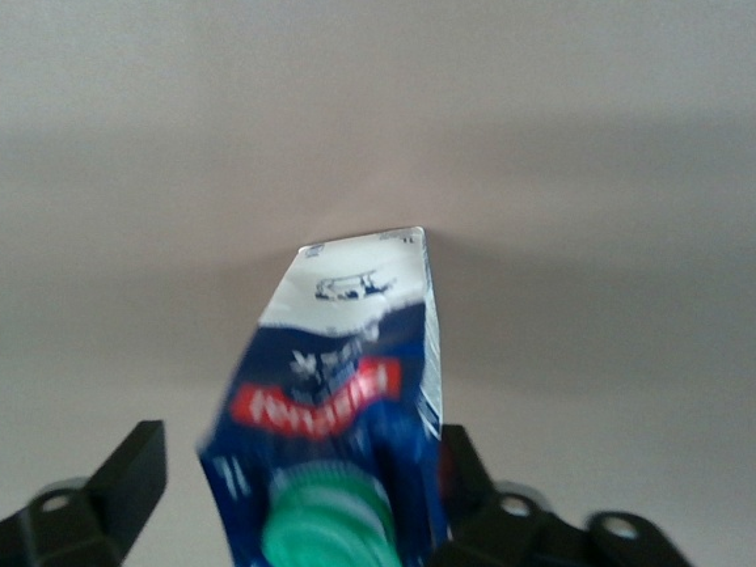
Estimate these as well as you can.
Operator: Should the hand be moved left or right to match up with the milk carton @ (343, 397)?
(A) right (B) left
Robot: A
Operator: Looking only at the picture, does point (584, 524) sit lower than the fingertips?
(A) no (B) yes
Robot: B
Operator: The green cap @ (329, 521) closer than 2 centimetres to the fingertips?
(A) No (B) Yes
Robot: A
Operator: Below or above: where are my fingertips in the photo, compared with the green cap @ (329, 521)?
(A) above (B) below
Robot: A
